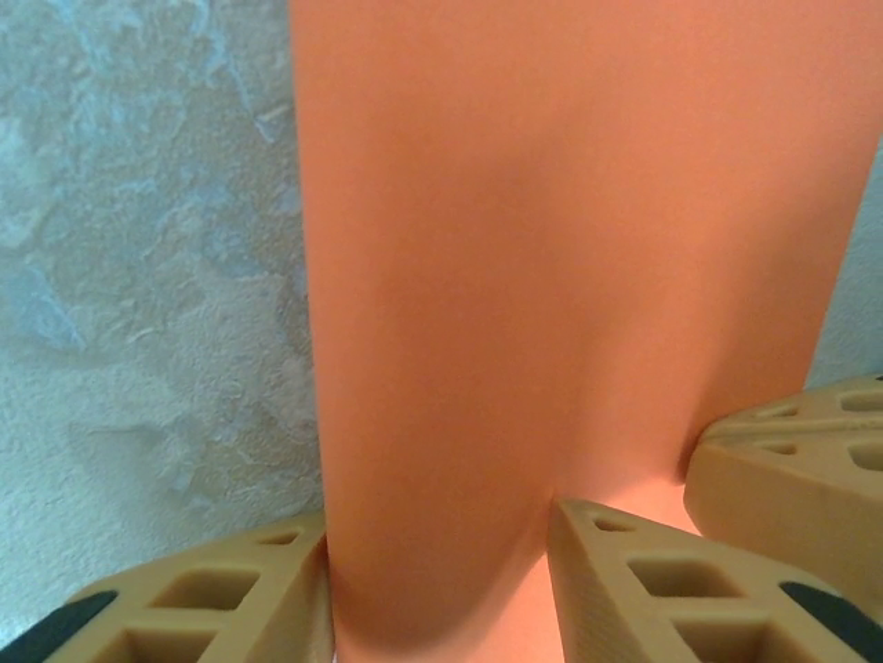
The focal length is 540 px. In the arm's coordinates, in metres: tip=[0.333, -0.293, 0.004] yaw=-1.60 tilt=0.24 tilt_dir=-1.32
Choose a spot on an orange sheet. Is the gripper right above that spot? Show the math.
Orange sheet: at (581, 207)
Spot straight below the gripper: (440, 524)
Gap right in the picture ≈ 0.019 m
Gap up in the picture ≈ 0.055 m
Picture right, in the arm's axes = (cos(yaw), sin(yaw)) = (cos(-1.60), sin(-1.60)) = (-0.029, -1.000)
Picture up, in the arm's axes = (-sin(yaw), cos(yaw)) = (1.000, -0.029)
Move = gap right × picture right + gap up × picture up = 0.019 × (-0.029, -1.000) + 0.055 × (1.000, -0.029) = (0.054, -0.021) m
Goal = tip + move = (0.333, -0.293) + (0.054, -0.021) = (0.387, -0.314) m
Length of the move = √(0.054² + (-0.021)²) = 0.058 m
Lined up (within 0.02 m)? 0.058 ≥ 0.02, so no
